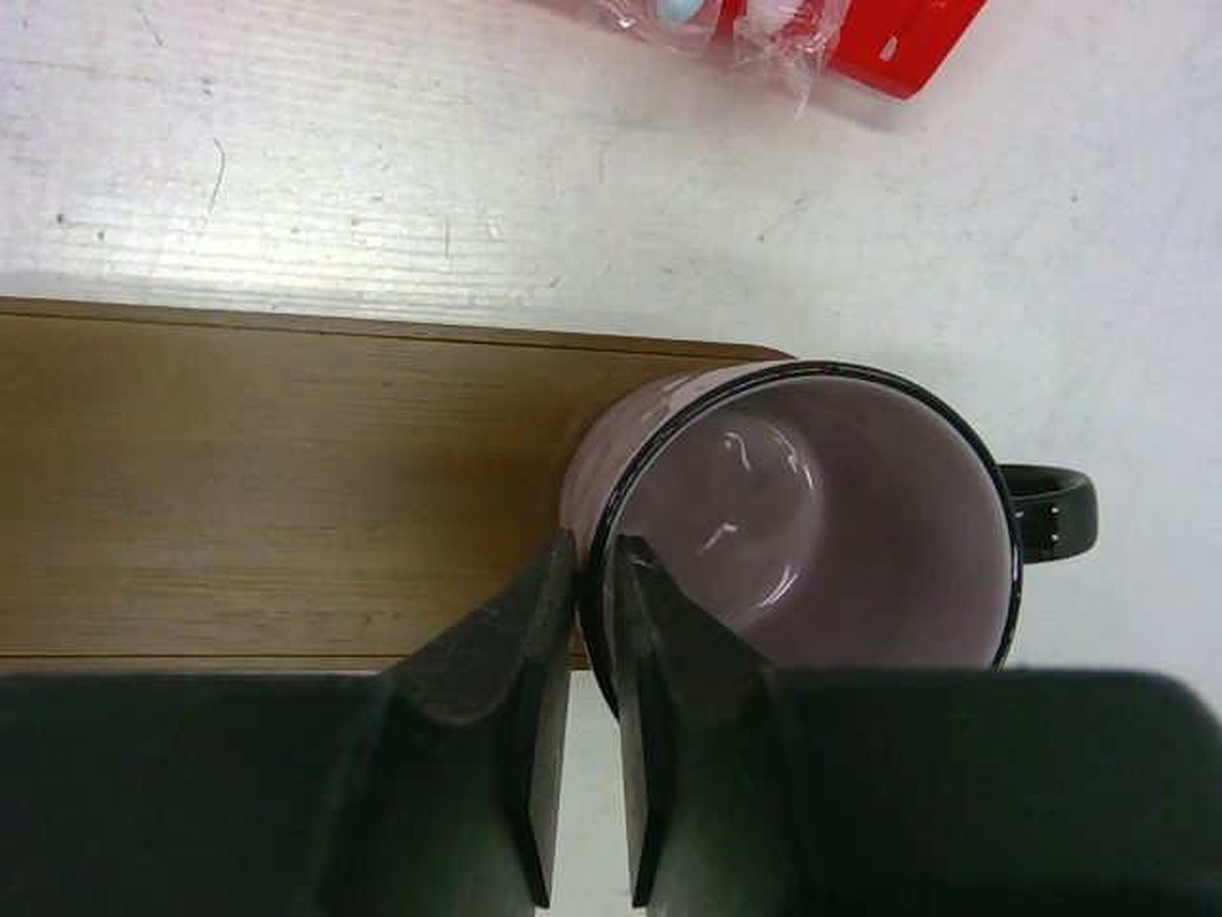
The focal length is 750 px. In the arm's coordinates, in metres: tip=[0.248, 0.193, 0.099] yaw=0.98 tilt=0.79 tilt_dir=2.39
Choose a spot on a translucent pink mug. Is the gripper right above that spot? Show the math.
Translucent pink mug: pixel (816, 501)
Going straight down, the gripper lands at: (592, 550)
Error right in the image ≈ 0.075 m
Error up in the image ≈ -0.002 m
Image right, in the arm's axes = (cos(yaw), sin(yaw)) = (cos(0.98), sin(0.98)) = (0.557, 0.830)
Image up, in the arm's axes = (-sin(yaw), cos(yaw)) = (-0.830, 0.557)
Move = error right × image right + error up × image up = 0.075 × (0.557, 0.830) + (-0.002) × (-0.830, 0.557) = (0.043, 0.061) m
New position = tip + move = (0.248, 0.193) + (0.043, 0.061) = (0.291, 0.254) m
Length of the move = √(0.043² + 0.061²) = 0.075 m
Lined up (within 0.02 m)? 0.075 ≥ 0.02, so no
